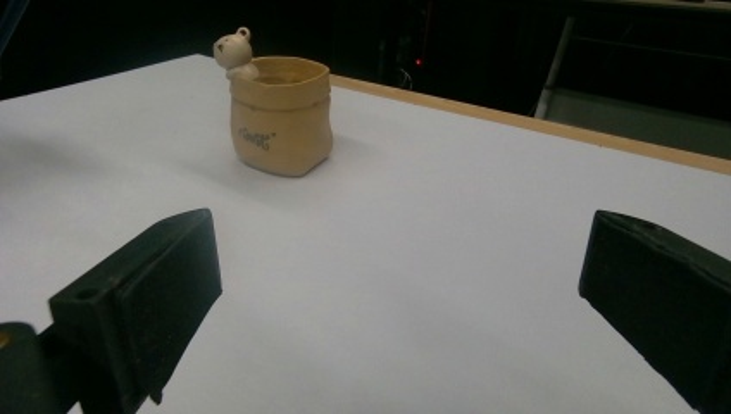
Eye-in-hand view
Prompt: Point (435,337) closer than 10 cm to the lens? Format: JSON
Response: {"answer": false}

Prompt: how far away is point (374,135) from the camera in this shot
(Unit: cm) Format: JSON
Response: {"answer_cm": 37.7}

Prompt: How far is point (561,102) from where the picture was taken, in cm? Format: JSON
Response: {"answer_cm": 154.1}

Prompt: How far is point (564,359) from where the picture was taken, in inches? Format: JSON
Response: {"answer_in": 6.9}

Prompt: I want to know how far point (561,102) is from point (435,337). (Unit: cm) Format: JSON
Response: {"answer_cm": 164.0}

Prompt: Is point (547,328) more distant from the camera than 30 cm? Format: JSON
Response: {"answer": false}

